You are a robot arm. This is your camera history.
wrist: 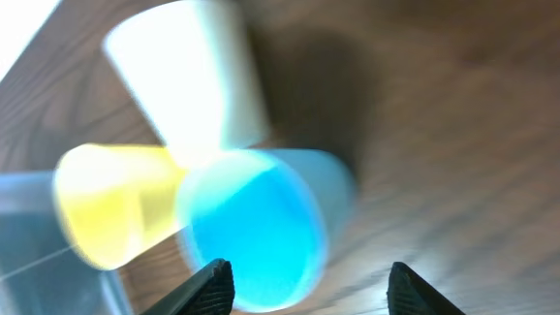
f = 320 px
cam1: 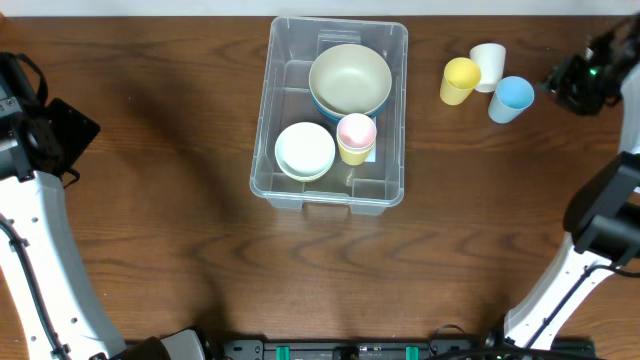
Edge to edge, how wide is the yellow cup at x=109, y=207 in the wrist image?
7.7 centimetres
